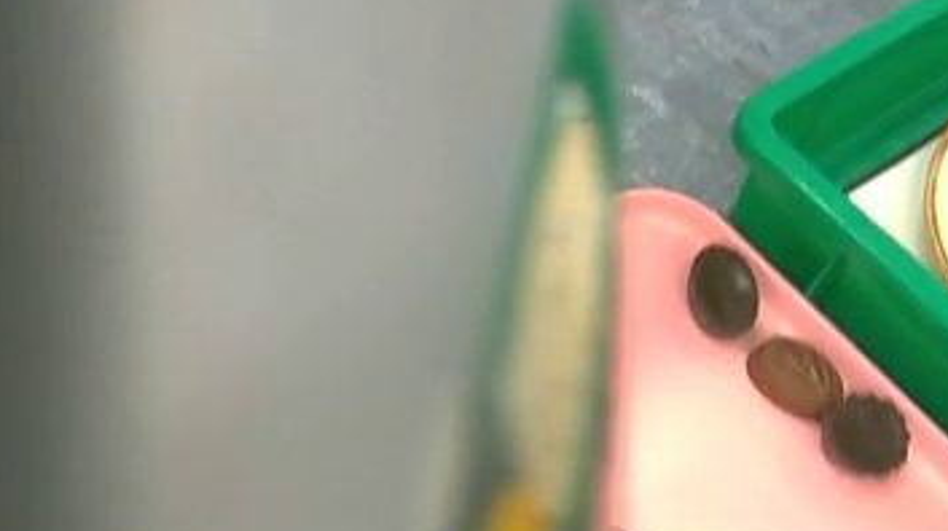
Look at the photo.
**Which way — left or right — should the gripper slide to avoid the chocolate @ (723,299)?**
left

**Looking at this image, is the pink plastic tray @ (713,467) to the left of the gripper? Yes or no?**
no

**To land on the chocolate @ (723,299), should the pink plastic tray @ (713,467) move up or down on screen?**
up

